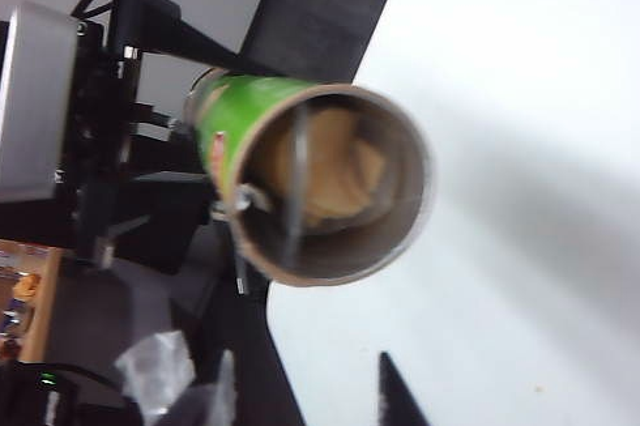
What advance is still needed to bring the fingertips level with the chips near column 329, row 163?
a: 19.7 cm b: 11.2 cm
b: 11.2 cm
am I lined up on the chips near column 329, row 163 to within 1.8 cm
a: No b: Yes
a: No
